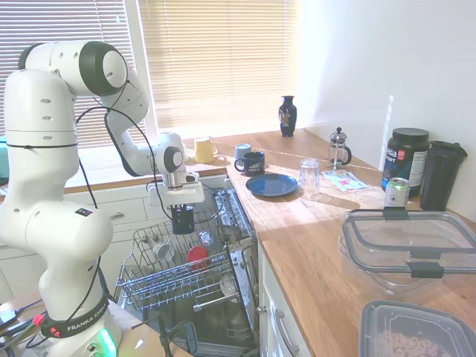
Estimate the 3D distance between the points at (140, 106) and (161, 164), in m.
0.217
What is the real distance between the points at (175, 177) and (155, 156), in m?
0.130
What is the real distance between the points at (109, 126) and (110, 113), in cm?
6.1
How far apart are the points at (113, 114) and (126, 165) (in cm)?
21.8
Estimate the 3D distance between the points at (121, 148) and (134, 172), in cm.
9.4
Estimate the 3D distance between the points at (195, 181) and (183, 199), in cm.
8.6
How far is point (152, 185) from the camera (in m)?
1.039
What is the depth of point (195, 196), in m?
1.053
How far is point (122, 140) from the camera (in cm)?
85.5
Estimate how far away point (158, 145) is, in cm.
93.2
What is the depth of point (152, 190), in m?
1.040
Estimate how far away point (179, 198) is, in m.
1.052
